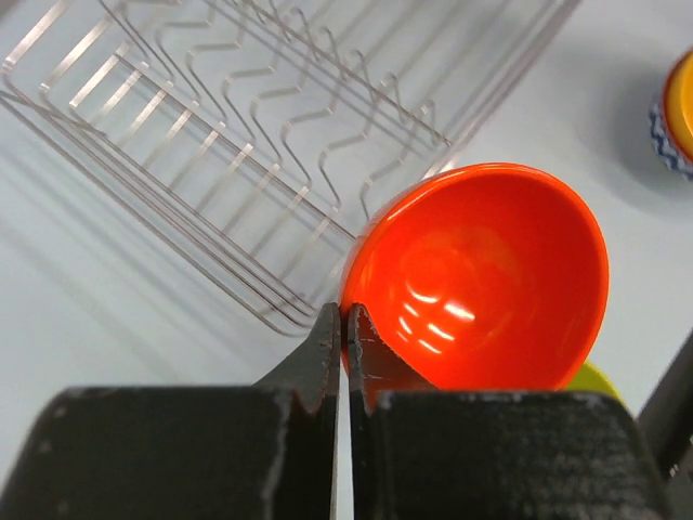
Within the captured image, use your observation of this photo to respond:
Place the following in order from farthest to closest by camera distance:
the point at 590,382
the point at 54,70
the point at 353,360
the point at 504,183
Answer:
1. the point at 54,70
2. the point at 590,382
3. the point at 504,183
4. the point at 353,360

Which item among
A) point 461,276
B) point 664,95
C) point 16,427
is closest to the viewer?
point 461,276

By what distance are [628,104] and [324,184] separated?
0.883 feet

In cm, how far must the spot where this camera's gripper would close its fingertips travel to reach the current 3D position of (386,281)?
3.6

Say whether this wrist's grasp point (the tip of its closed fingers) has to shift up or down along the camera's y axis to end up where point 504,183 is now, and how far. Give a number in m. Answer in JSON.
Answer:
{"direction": "up", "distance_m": 0.045}

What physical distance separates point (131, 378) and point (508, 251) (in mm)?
314

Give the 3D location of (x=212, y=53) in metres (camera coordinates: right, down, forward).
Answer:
(-0.128, -0.182, 0.374)

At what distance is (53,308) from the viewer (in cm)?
35.4

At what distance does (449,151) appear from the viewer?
1.180 feet

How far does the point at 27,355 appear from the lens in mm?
349

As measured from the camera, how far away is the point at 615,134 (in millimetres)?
360

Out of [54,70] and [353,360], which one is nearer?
[353,360]

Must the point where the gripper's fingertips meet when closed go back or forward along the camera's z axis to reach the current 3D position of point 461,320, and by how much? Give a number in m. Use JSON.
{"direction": "forward", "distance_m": 0.041}

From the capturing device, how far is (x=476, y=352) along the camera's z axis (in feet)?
0.621

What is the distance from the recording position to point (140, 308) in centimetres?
35.1

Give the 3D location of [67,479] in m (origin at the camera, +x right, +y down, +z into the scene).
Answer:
(-0.021, 0.016, 0.030)

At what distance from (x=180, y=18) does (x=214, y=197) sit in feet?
0.553

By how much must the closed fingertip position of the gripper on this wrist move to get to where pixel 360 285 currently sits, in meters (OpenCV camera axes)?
(0.003, -0.007, 0.020)

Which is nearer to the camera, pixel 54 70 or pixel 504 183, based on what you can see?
pixel 504 183

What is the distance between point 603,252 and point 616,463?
14.8 cm

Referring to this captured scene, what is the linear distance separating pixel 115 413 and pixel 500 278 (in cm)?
17.3

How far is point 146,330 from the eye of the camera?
13.71 inches

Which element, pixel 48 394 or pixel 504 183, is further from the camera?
pixel 48 394

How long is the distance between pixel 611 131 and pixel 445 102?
14.2 centimetres

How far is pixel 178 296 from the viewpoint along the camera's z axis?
0.352 meters

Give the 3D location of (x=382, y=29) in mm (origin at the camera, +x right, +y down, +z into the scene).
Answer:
(23, -203, 376)

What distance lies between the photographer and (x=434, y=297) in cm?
18.9
